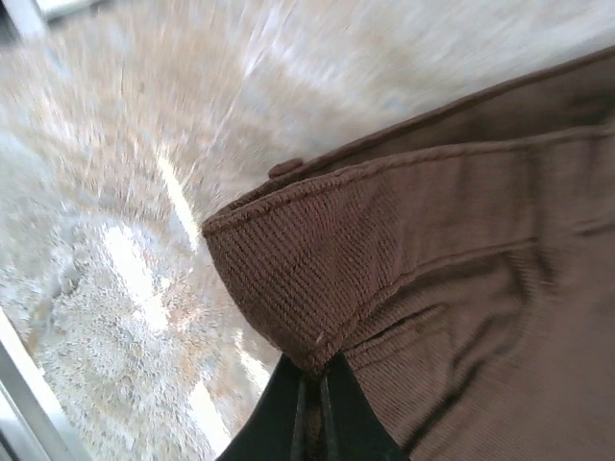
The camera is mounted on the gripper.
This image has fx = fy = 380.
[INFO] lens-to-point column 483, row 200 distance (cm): 13
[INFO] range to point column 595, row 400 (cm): 15
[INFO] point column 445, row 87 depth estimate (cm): 13
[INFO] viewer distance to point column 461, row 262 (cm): 13
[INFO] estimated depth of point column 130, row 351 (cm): 13
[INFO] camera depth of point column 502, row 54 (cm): 13
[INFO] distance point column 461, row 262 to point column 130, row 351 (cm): 12
